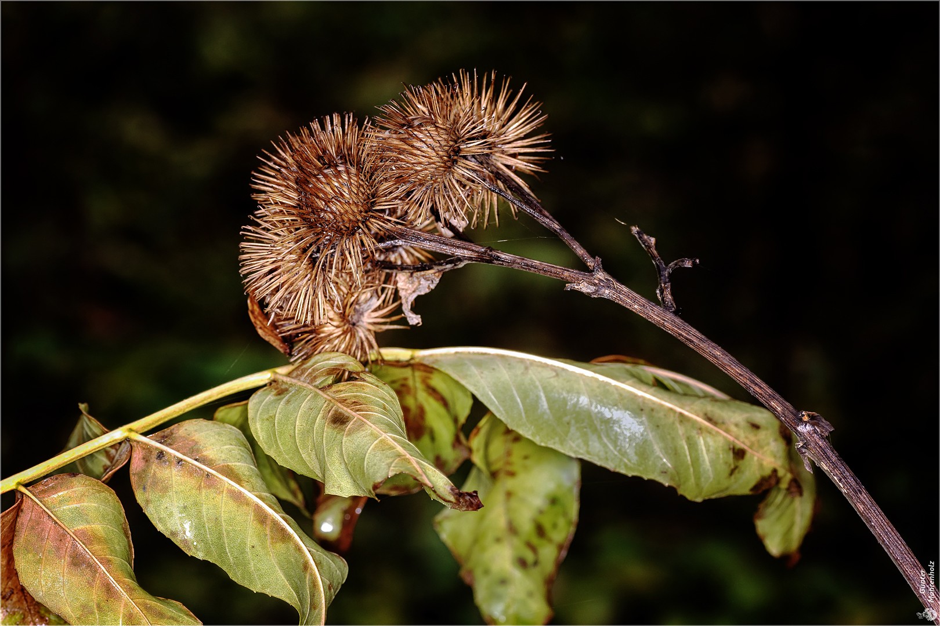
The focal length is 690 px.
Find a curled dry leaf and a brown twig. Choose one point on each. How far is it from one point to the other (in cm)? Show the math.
Curled dry leaf: at (342, 431), depth ~ 9.6 cm
Brown twig: at (534, 211), depth ~ 10.5 cm
Difference across the image ~ 4.2 cm
Depth difference = 10.5 - 9.6 = 0.9 cm
Total distance = sqrt(difference across the image**2 + depth difference**2) = sqrt(4.2**2 + 0.9**2) = 4.3 cm
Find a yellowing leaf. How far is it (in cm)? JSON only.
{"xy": [644, 427], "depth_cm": 11.4}
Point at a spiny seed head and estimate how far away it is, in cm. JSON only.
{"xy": [314, 221], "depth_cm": 10.5}
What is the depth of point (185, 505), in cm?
9.9
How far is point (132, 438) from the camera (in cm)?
10.5
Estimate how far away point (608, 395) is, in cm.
11.6
